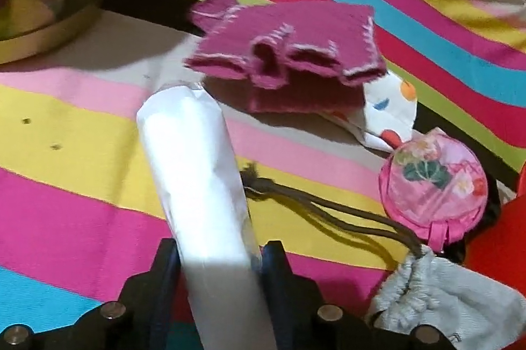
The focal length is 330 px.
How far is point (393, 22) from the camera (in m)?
0.339
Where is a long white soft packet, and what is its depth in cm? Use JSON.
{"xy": [209, 220], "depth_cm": 10.8}
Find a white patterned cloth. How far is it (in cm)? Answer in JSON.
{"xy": [386, 107], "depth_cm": 20.3}
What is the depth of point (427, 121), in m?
0.264
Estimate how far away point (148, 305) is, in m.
0.080
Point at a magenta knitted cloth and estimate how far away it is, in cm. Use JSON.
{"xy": [289, 53], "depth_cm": 14.5}
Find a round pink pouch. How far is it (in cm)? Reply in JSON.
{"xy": [434, 188], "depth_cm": 16.9}
